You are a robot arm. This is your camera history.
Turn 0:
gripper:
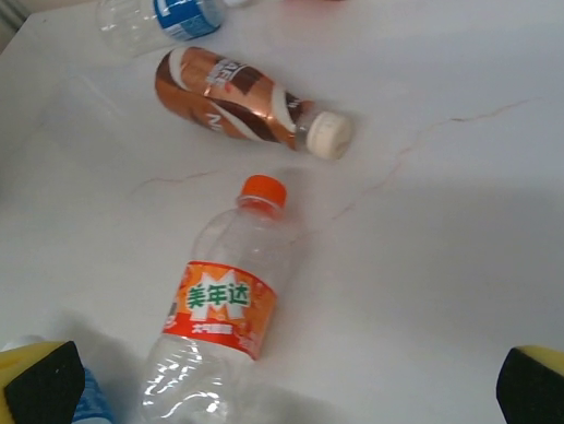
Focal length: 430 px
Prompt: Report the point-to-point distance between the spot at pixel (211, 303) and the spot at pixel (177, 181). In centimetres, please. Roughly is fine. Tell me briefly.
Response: approx 17 centimetres

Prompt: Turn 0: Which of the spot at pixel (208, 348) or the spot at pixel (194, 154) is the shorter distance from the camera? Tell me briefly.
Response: The nearer one is the spot at pixel (208, 348).

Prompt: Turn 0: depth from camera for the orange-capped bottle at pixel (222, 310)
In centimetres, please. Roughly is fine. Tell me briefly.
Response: 22 centimetres or so.

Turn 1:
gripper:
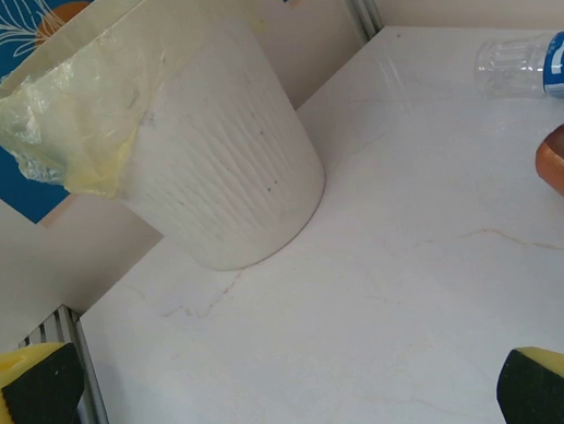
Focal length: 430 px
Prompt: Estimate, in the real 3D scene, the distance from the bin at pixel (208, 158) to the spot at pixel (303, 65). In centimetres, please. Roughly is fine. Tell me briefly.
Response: Approximately 42 centimetres.

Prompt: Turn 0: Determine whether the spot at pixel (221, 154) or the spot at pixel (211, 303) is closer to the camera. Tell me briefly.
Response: Looks like the spot at pixel (211, 303).

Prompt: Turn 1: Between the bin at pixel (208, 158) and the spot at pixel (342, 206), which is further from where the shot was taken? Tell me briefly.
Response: That would be the spot at pixel (342, 206).

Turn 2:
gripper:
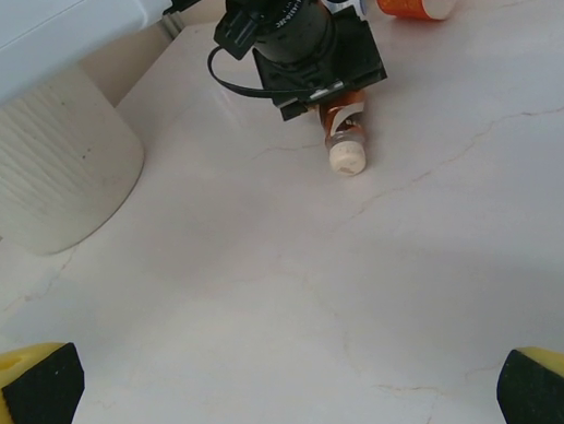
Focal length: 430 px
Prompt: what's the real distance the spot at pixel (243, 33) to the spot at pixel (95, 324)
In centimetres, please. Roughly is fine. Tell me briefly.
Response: It's about 33 centimetres.

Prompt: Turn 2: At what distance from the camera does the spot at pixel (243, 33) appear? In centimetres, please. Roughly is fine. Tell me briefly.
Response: Estimated at 28 centimetres.

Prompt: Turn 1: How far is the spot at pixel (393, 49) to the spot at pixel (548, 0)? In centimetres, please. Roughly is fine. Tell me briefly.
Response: The distance is about 22 centimetres.

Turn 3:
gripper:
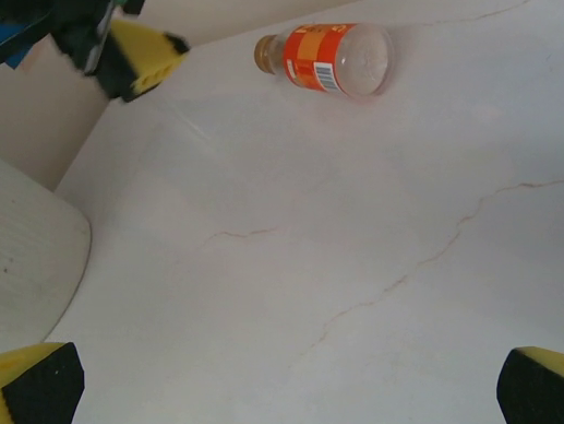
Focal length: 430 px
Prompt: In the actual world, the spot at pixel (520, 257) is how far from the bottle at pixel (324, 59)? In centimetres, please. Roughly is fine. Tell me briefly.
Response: It's about 21 centimetres.

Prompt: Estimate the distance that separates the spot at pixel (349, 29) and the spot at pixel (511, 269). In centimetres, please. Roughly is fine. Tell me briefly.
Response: Straight line: 22 centimetres.

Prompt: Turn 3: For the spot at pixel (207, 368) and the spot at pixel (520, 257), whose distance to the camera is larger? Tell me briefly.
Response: The spot at pixel (207, 368), I'd say.

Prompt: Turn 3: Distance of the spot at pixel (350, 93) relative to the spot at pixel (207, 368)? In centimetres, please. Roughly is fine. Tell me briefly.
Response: Roughly 25 centimetres in a straight line.

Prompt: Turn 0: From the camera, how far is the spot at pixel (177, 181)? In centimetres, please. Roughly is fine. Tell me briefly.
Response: Roughly 36 centimetres from the viewpoint.

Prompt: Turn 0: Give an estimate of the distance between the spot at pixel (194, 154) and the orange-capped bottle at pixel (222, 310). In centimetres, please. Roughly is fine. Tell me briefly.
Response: About 19 centimetres apart.

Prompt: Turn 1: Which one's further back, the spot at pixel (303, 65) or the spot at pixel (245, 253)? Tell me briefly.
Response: That's the spot at pixel (303, 65).

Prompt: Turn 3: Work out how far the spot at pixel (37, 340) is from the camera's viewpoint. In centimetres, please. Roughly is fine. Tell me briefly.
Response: It's roughly 47 centimetres from the lens.

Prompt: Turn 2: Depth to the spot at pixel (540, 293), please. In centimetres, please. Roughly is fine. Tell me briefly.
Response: Its depth is about 27 centimetres.

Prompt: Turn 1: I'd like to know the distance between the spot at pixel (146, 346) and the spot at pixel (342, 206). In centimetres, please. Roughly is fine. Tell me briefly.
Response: My estimate is 29 centimetres.

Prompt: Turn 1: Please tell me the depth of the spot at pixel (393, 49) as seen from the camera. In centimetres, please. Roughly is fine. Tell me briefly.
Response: Around 69 centimetres.

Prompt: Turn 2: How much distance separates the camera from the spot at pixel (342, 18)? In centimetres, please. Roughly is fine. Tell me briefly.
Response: About 37 centimetres.

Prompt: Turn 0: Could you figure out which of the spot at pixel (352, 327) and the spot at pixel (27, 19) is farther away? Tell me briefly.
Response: The spot at pixel (27, 19), by depth.

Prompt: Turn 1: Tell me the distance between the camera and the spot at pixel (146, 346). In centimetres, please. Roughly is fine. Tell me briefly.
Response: 53 centimetres.

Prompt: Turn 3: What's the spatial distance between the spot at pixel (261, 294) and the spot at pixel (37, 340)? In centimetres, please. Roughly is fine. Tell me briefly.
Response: About 30 centimetres, straight-line.

